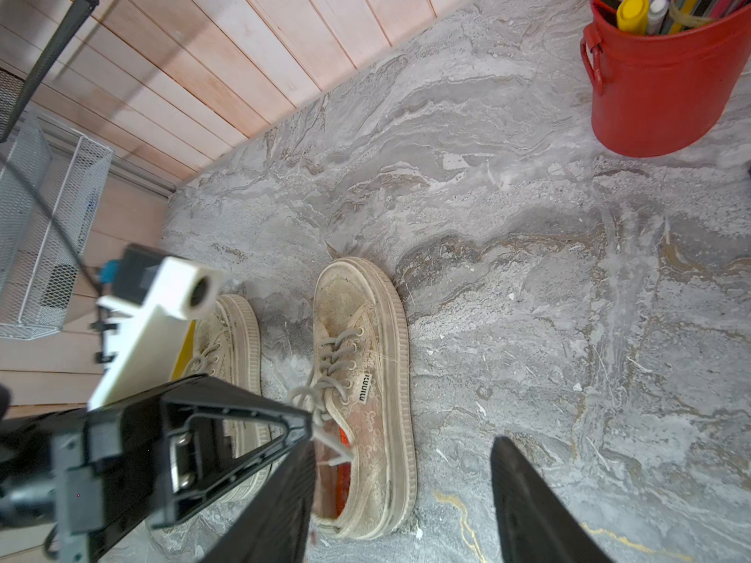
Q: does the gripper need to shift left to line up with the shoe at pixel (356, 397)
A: yep
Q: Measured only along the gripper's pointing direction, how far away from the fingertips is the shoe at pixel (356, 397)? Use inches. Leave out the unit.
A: 5.6
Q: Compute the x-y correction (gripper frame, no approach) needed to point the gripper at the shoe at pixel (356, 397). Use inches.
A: left by 1.8 / down by 4.9
